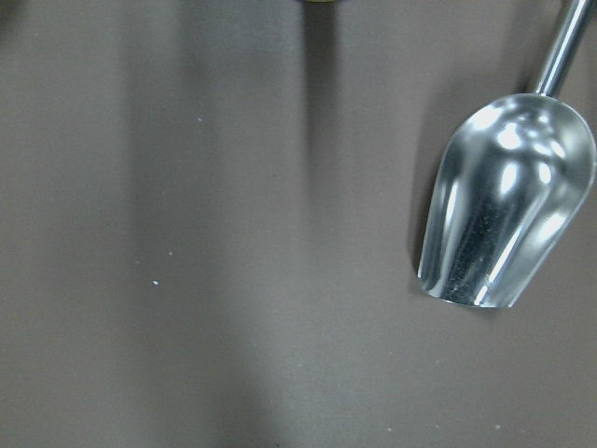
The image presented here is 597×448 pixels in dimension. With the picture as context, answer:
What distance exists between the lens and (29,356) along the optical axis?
12.01 inches

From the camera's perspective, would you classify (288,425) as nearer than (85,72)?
No

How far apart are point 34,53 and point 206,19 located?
120mm

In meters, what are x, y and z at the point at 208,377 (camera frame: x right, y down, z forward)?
(-0.066, 0.112, 0.311)

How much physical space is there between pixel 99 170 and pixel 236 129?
0.326 ft

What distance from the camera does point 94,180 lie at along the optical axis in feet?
0.984

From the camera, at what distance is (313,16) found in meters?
0.300

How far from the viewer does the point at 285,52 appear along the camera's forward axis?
11.85 inches

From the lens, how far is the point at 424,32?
30.4 cm

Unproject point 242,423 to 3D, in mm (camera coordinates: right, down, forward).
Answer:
(-42, 146, 314)

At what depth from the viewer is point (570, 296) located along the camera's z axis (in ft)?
1.050

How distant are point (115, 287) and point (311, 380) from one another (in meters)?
0.156

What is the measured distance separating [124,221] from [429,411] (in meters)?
0.261

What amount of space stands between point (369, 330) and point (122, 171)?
0.686ft

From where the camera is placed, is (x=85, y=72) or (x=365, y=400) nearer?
(x=85, y=72)

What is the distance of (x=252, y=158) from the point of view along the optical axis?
304mm

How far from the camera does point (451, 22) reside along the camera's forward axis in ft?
1.000

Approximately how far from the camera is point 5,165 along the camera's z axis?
297 mm

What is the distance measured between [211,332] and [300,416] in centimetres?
9.0

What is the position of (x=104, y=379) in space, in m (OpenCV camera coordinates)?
(-0.140, 0.112, 0.308)
